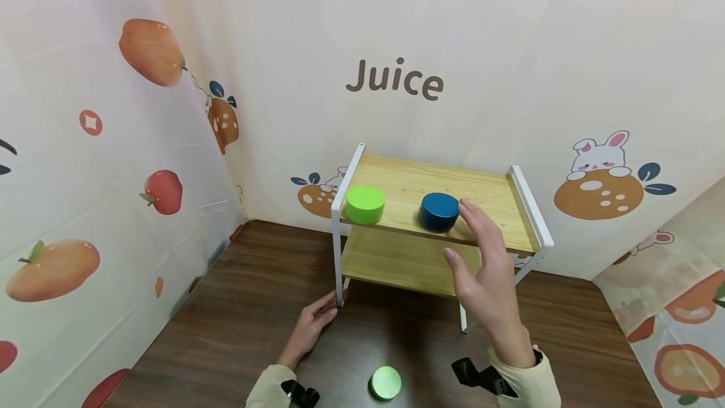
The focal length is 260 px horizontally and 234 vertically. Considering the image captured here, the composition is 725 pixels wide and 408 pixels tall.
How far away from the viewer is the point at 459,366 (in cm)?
34.0

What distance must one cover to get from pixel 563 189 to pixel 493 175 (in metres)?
0.174

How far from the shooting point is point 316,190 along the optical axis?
24.39 inches

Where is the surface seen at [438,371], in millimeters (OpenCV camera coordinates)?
(148, 361, 512)

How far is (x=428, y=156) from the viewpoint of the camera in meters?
0.519

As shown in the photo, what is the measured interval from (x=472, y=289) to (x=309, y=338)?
0.338 m

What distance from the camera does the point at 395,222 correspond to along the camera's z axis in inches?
14.97

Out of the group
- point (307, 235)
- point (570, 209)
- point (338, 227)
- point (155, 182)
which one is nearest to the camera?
point (338, 227)

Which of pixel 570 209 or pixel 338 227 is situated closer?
pixel 338 227

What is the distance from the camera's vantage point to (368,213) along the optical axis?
1.206ft

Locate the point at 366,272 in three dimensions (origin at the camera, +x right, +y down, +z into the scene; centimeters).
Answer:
(0.7, 14.3, 49.7)

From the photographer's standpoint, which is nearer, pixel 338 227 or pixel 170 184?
pixel 338 227

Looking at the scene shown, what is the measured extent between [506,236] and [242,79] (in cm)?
51.9

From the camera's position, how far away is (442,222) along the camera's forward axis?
35.3 centimetres

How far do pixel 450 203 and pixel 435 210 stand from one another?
2.6cm

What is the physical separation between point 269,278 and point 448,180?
486 millimetres

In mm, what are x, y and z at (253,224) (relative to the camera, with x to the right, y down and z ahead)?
(-319, 65, 773)

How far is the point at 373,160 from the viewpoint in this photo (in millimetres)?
498

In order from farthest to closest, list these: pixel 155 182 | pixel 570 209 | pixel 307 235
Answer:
pixel 307 235 > pixel 570 209 > pixel 155 182

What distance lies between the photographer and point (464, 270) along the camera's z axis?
31.4cm

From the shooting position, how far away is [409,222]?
384 mm

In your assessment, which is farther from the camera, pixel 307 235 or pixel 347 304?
pixel 307 235

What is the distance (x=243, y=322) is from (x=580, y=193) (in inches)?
29.82
